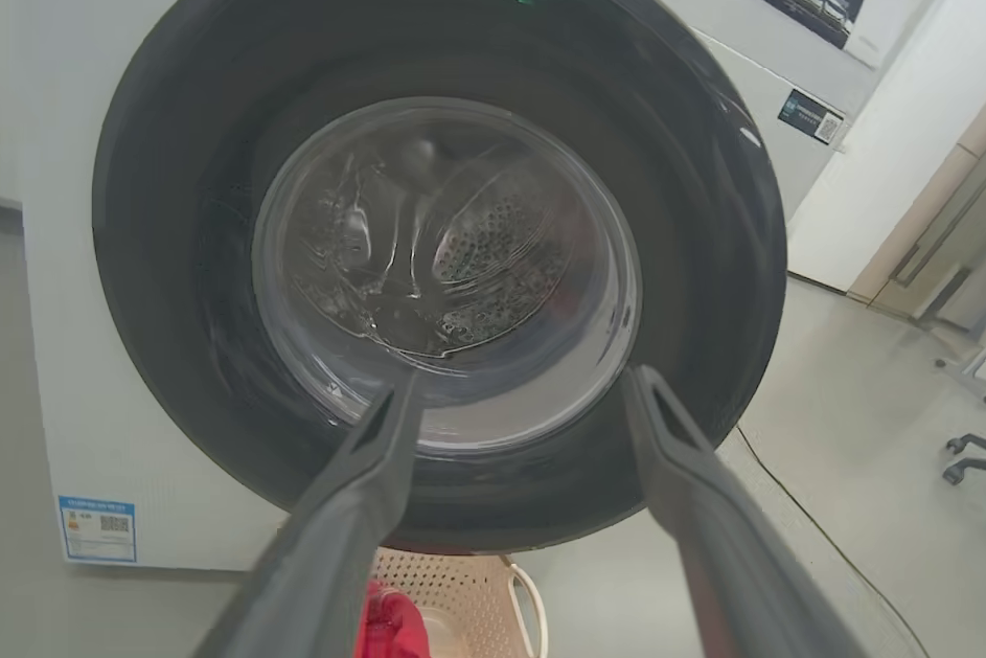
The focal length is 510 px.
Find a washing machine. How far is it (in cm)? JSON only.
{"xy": [411, 146], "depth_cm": 37.0}
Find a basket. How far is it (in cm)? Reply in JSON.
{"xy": [457, 588], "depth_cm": 57.9}
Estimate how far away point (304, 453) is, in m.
0.428
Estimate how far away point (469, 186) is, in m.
0.397
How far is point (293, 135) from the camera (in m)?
0.334
